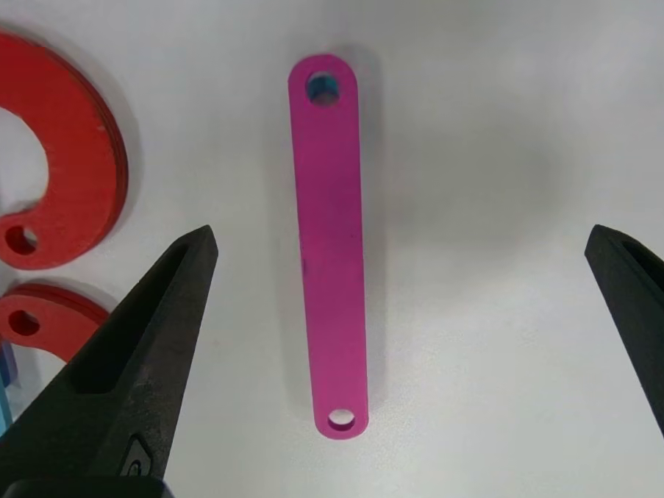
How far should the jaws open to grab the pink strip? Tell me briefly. The true width of the pink strip is 2 centimeters.
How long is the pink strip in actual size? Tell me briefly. End to end, the pink strip spans about 13 centimeters.
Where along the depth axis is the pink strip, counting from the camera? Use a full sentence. In camera coordinates, the pink strip has a depth of 15 centimeters.
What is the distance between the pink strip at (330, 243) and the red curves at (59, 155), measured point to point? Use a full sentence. The straight-line distance between the pink strip and the red curves is 8 centimeters.
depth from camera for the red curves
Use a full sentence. In this image, the depth of the red curves is roughly 14 centimeters.
